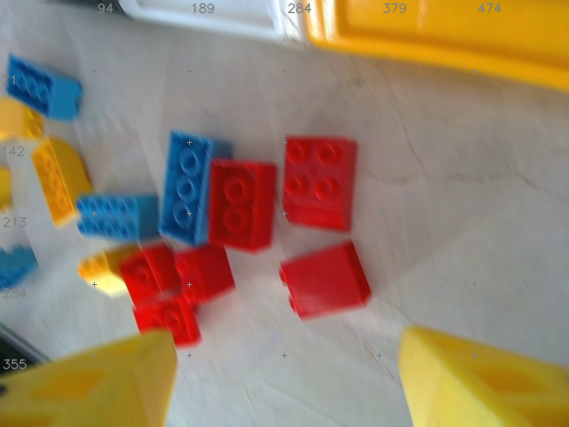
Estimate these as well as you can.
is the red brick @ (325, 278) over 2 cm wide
yes
